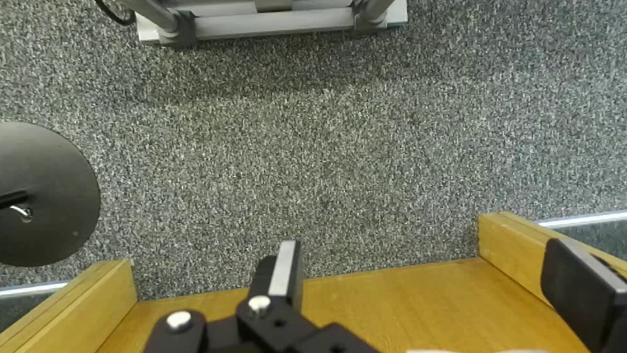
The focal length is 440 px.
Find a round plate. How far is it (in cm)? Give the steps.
Position in the image: (13, 156)
Edge pixels: (20, 123), (20, 265)
Size in the image = 265 - 123 = 142 px
Actual size ~ 34.7 cm
Distance from the camera = focal length * actual size / size in the image = 440 * 34.7 / 142 = 107.5 cm
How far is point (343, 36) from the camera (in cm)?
107.5
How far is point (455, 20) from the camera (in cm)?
109.4
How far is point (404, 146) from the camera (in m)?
1.14
